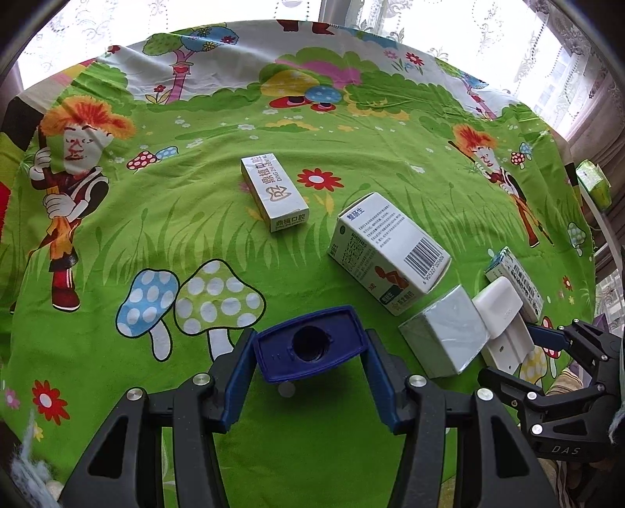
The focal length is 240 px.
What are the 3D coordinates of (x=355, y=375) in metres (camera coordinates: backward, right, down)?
(-0.132, 0.028, 0.062)

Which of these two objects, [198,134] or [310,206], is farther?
[198,134]

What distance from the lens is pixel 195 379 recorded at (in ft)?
0.236

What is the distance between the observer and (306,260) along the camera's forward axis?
6.51 inches

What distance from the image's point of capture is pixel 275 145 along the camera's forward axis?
22.8cm

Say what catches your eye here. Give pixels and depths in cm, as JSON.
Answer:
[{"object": "slim dental box", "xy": [275, 192], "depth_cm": 17.2}]

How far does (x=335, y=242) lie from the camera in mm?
152

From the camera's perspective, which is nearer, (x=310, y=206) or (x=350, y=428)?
(x=350, y=428)

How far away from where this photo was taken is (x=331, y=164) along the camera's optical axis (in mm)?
221

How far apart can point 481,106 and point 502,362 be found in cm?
52.2

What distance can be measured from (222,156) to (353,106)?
0.223 meters

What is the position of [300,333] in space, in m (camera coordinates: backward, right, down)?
(-0.107, -0.003, 0.029)

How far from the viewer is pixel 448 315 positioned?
0.395 ft

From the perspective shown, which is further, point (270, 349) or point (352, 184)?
point (352, 184)

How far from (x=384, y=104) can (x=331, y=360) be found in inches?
15.26

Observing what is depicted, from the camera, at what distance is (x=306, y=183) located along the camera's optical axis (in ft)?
0.669

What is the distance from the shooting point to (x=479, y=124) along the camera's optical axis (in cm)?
32.1
